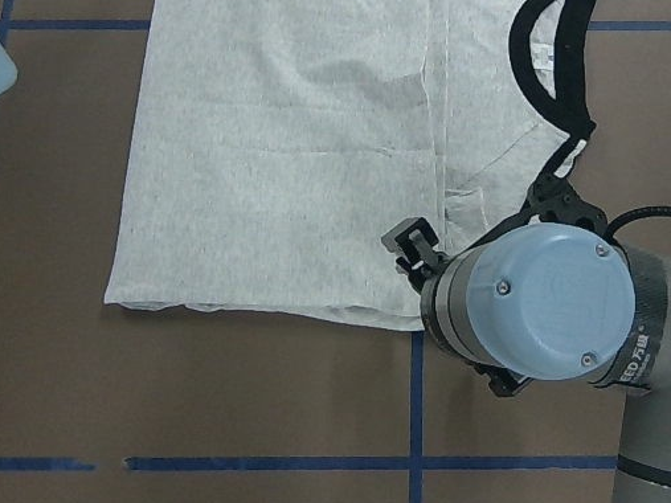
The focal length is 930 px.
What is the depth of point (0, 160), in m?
0.85
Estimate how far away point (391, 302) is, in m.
0.79
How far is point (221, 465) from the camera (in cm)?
75.6
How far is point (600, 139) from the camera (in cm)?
85.8
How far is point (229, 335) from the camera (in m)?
0.79
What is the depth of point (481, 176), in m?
0.84
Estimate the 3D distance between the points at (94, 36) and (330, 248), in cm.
32.0
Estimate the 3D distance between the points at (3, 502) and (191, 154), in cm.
32.0
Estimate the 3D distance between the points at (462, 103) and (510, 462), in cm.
32.0
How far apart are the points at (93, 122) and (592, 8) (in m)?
0.48
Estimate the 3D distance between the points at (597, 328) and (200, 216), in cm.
47.4
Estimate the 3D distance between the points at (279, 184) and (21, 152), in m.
0.24
